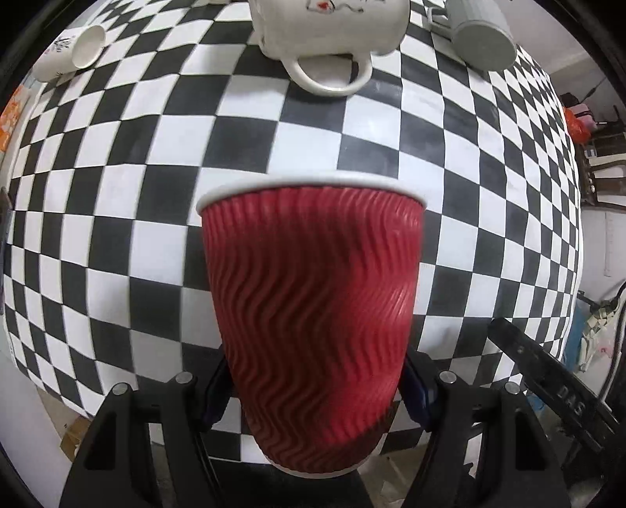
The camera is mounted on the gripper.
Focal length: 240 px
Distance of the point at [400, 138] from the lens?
about 13.8 cm
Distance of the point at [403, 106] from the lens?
about 13.6 cm
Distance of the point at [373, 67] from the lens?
about 13.1 cm
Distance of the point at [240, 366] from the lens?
about 7.4 cm
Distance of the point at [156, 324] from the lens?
about 11.9 cm
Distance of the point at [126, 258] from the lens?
about 11.3 cm
